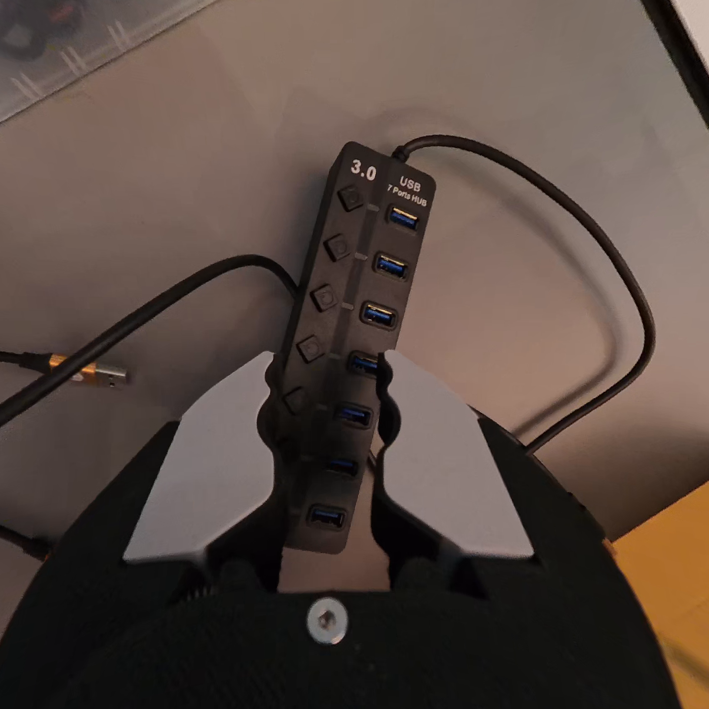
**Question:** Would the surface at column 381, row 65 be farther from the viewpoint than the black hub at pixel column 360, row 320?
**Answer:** yes

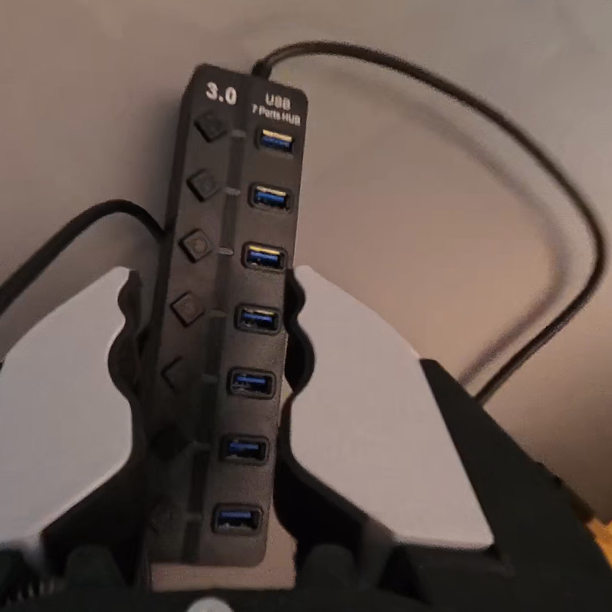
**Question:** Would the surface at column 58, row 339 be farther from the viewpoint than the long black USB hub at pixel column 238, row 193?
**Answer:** no

